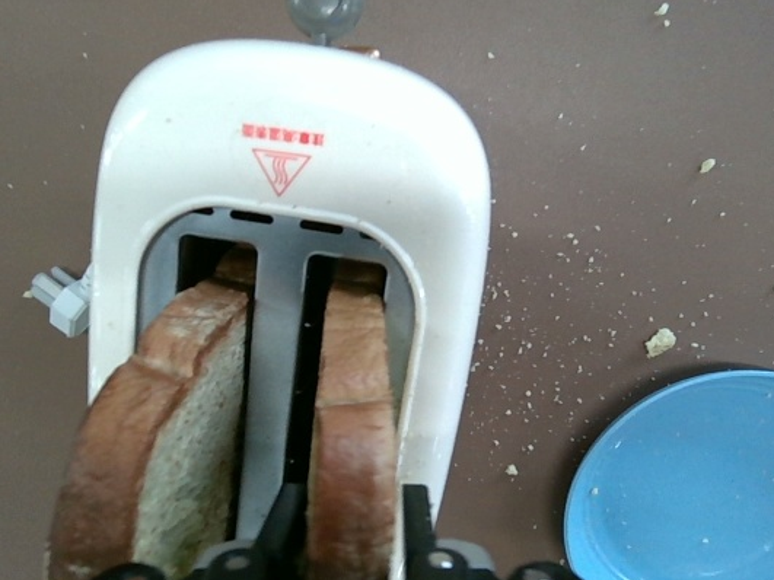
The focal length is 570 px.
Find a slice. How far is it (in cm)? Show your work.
Position in the image: (353, 458)
Endpoints: (312, 453), (395, 461)
Size in the image = √((395 - 312)² + (461 - 453)²) = 83 px
Physical size ≈ 1.7 cm
Distance from the camera = focal length × physical size / size in the image = 570 × 1.7 / 83 = 11.7 cm
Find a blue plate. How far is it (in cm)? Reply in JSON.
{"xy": [710, 500], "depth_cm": 36.0}
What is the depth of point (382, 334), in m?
0.15
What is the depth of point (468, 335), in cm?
18.6
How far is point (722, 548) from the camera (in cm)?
36.9
